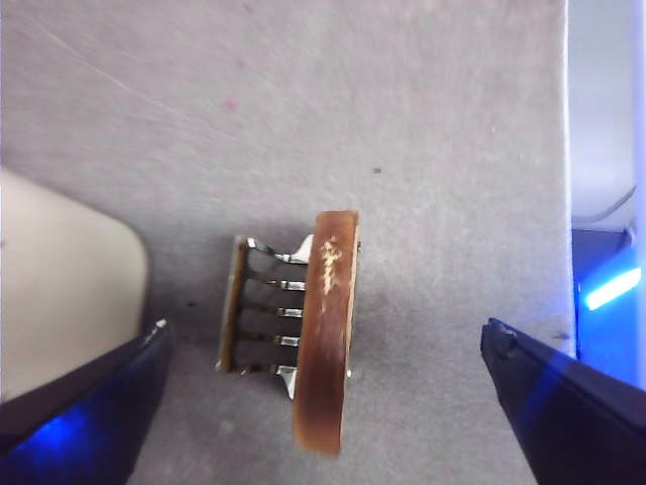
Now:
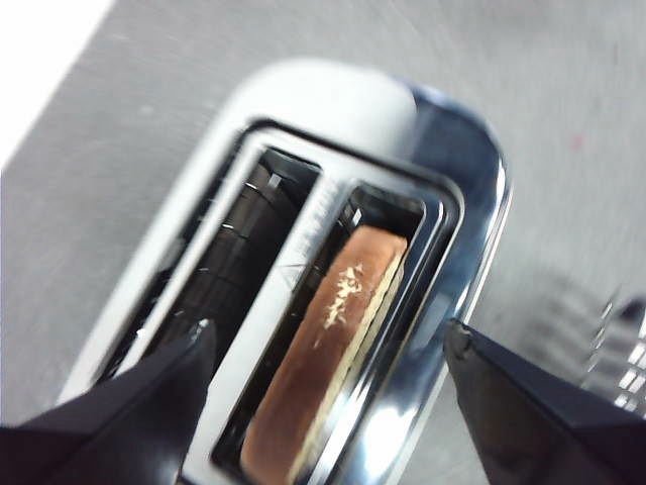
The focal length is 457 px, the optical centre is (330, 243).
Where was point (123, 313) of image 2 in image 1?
out of view
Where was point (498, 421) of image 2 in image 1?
on the gripper
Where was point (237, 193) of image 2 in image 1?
out of view
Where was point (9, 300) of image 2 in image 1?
out of view
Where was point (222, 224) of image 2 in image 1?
out of view
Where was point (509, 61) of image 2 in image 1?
[154, 47]
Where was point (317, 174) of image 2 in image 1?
out of view
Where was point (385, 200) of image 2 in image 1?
out of view
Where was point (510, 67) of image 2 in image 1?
[156, 53]
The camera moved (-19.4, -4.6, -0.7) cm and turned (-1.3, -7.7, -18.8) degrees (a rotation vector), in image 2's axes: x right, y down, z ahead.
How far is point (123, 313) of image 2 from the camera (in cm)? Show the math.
Match in image 1: out of view, so can't triangulate
Depth by eye ~ 22.5 cm
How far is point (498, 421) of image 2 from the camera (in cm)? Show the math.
Match in image 1: it moves with the camera, so can't triangulate
Depth by eye ~ 10.1 cm
